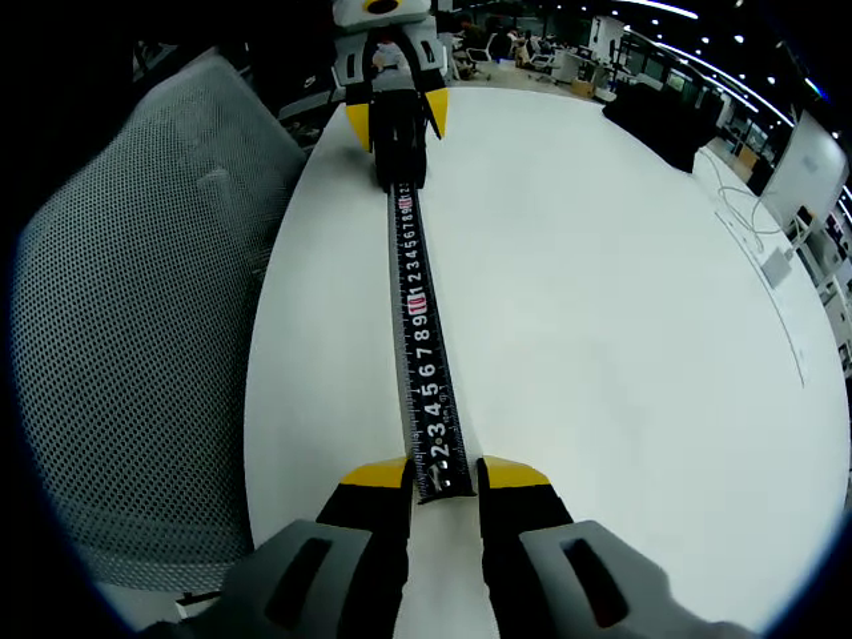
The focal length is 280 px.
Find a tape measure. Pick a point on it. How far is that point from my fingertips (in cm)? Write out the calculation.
Where the fingertips would meet: at (445, 457), depth: about 12.5 cm
Tape measure: at (439, 455), depth: about 11.6 cm
Forward = object depth - fingertip depth = 11.6 - 12.5 = -0.9 cm
Right of the fingertips: about -0.3 cm
Down from the fingertips: about -0.5 cm
Straight-line distance = sqrt(forward^2 + right^2 + down^2) = sqrt((-0.9)^2 + (-0.3)^2 + (-0.5)^2) = 1.1 cm
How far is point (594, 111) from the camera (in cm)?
41.6
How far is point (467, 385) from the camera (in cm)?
14.8
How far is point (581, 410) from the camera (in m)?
0.138
